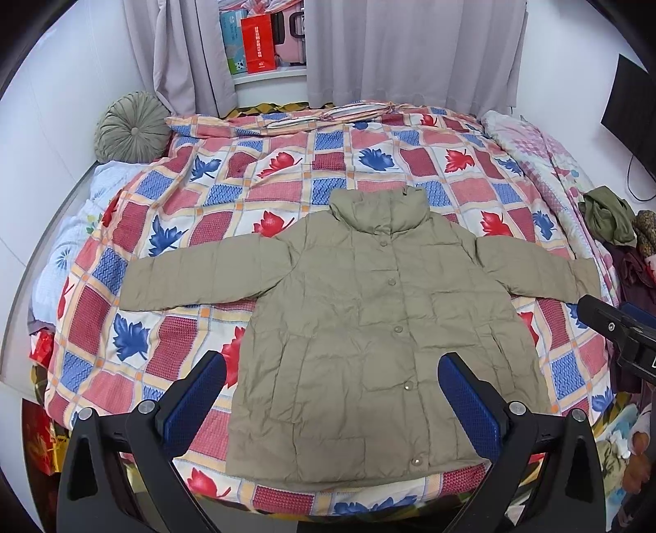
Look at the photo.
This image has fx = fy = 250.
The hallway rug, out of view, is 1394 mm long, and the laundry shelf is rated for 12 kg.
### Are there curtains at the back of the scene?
Yes, there are grey curtains at the back.

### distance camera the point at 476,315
Maybe 433 millimeters.

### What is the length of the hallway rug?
The hallway rug is 1394 mm long.

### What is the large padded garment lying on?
A patterned bed cover

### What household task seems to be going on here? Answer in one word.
Folding

